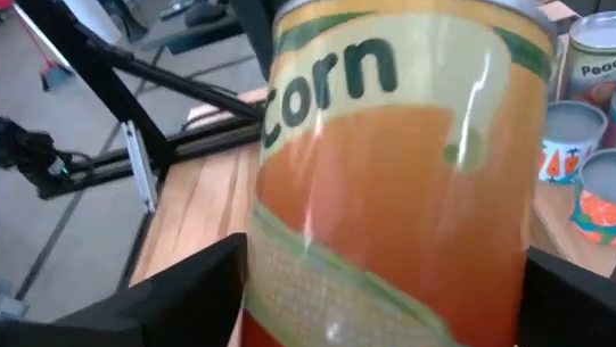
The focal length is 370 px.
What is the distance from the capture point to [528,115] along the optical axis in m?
0.07

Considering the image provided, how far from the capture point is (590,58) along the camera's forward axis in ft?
1.15

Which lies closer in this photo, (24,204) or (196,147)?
(196,147)

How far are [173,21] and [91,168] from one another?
21.28 inches

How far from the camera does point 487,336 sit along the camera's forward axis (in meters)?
0.07

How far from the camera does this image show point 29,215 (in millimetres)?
2238

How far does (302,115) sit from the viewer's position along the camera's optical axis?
76mm

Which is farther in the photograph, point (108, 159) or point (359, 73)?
point (108, 159)

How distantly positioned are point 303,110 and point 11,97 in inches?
170.33

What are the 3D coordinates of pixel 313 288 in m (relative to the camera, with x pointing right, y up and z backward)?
(0.001, -0.022, -0.071)

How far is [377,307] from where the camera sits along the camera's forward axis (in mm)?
67

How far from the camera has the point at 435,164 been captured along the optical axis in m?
0.07

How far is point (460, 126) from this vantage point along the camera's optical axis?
67 millimetres

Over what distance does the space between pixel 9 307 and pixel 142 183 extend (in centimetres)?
82.2

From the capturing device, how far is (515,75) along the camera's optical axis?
7.0 centimetres

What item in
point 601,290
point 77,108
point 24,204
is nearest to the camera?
point 601,290

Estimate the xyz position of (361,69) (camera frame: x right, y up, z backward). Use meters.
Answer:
(0.010, 0.020, -0.070)

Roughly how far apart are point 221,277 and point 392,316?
41 mm

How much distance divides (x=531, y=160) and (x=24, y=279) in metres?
2.32

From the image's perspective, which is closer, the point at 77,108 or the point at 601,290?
the point at 601,290

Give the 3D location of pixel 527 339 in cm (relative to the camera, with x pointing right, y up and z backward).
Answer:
(5.2, -3.9, -8.2)

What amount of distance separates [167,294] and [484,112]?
68 millimetres

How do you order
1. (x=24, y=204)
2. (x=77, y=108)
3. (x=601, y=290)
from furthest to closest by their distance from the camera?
(x=77, y=108) > (x=24, y=204) > (x=601, y=290)
